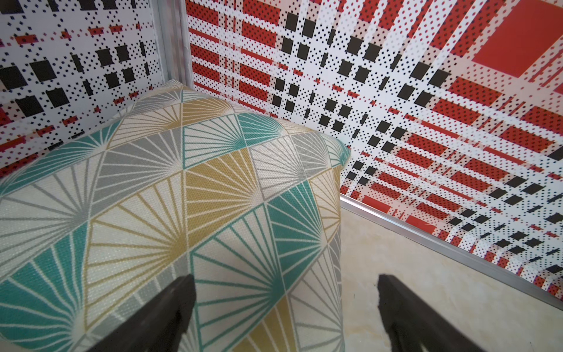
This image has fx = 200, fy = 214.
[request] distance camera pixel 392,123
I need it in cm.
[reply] 37.8 centimeters
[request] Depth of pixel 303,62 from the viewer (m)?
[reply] 0.364 meters
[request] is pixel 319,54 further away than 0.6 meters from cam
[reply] No
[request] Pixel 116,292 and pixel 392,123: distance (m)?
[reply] 0.435 meters
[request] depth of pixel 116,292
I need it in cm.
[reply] 13.5 centimeters
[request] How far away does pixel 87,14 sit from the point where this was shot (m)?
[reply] 0.273 meters
